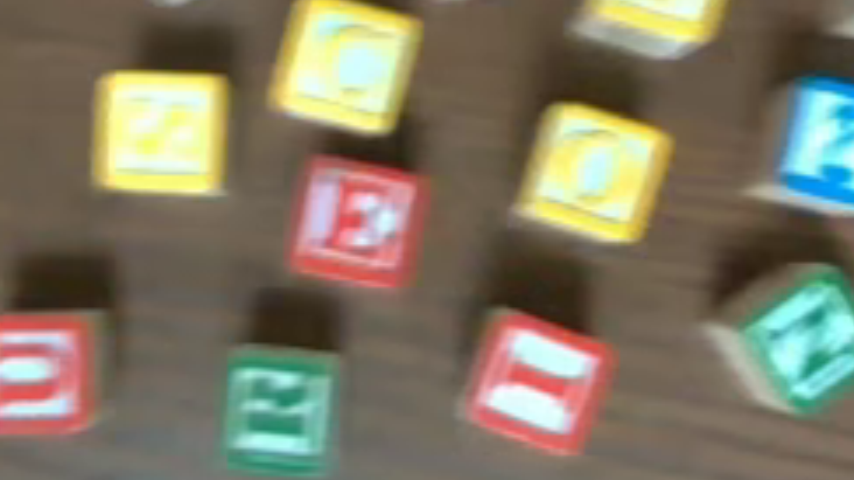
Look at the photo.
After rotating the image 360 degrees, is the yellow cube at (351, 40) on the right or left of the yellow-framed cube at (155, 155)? right
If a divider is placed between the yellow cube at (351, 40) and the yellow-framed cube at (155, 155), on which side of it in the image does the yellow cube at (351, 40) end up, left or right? right
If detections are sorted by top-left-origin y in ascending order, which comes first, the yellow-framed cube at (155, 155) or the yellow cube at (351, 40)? the yellow cube
